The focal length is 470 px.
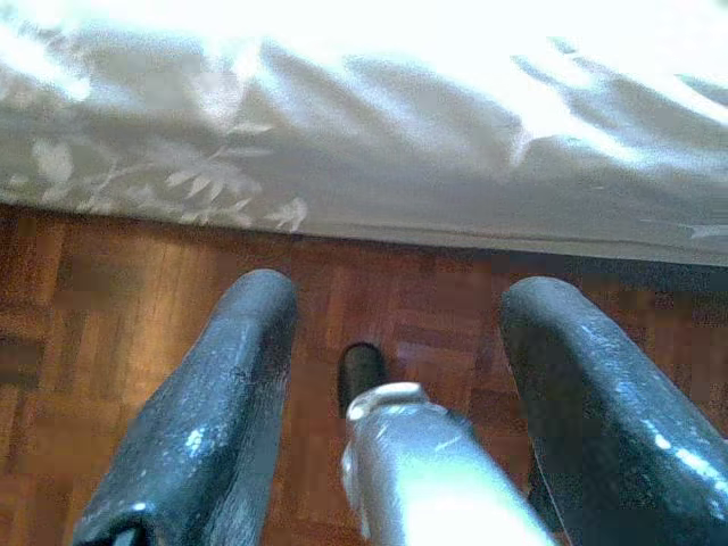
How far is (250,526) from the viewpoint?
67mm

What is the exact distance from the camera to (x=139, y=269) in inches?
27.10

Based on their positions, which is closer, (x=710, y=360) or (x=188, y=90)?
(x=188, y=90)

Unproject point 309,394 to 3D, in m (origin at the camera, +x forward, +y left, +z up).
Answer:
(0.692, 0.091, -0.180)

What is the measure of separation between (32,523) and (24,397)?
0.191 metres

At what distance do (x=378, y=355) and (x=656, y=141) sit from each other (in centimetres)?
46.7

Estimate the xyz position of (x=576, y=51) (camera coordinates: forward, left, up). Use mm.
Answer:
(265, -120, 130)

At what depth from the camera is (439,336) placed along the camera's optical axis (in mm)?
684

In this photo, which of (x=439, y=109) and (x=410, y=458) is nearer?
(x=410, y=458)

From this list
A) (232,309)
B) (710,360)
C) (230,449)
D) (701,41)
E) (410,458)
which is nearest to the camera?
(230,449)

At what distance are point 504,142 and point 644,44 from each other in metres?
0.094

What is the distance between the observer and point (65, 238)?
27.38 inches

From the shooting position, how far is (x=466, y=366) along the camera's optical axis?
679 millimetres

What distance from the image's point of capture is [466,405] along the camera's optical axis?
26.73 inches

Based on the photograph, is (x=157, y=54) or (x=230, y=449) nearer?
(x=230, y=449)

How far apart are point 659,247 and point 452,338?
0.341 m

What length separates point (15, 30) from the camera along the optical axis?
0.931ft

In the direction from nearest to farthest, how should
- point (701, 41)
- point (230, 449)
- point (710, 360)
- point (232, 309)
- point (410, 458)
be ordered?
point (230, 449), point (232, 309), point (410, 458), point (701, 41), point (710, 360)

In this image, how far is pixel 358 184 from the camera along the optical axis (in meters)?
0.343

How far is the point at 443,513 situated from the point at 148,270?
2.094ft

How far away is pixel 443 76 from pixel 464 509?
0.229m

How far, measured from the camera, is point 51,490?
0.695 meters

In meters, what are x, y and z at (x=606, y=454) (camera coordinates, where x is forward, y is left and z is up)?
(0.063, -0.033, -0.025)
